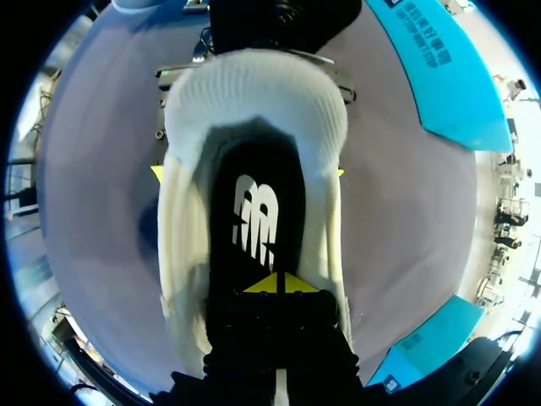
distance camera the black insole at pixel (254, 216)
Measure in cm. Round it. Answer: Around 10 cm.
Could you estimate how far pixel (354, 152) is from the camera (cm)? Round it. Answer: 16 cm, roughly.
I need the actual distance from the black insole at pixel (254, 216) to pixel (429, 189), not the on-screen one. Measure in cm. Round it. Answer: Just about 24 cm.
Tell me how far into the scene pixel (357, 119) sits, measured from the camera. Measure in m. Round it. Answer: That's 0.15 m.
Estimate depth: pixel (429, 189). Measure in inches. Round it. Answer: Close to 7 in.
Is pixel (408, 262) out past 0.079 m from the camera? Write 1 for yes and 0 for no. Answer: 1
